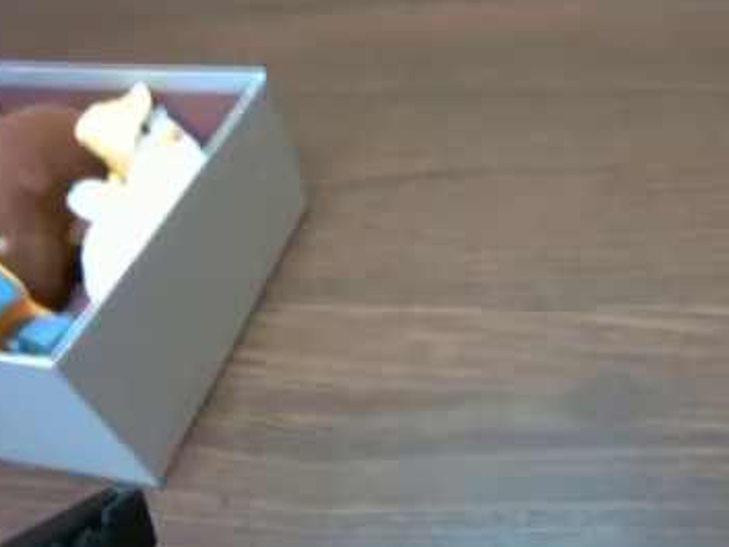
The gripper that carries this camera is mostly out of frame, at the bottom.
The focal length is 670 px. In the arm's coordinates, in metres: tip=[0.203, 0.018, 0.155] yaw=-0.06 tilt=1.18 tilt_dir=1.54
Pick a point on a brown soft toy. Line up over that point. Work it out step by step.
Brown soft toy: at (13, 162)
Spot straight below the gripper: below the picture
Error right in the picture ~ -0.233 m
Error up in the picture ~ 0.233 m
Picture right, in the arm's axes = (cos(yaw), sin(yaw)) = (cos(-0.06), sin(-0.06)) = (0.998, -0.060)
Picture up, in the arm's axes = (-sin(yaw), cos(yaw)) = (0.060, 0.998)
Move = error right * picture right + error up * picture up = -0.233 * (0.998, -0.060) + 0.233 * (0.060, 0.998) = (-0.219, 0.247) m
Target = tip + move = (0.203, 0.018) + (-0.219, 0.247) = (-0.016, 0.265) m
Length of the move = sqrt((-0.219)**2 + 0.247**2) = 0.330 m
Lined up before the move (within 0.02 m)? 0.330 >= 0.02, so no
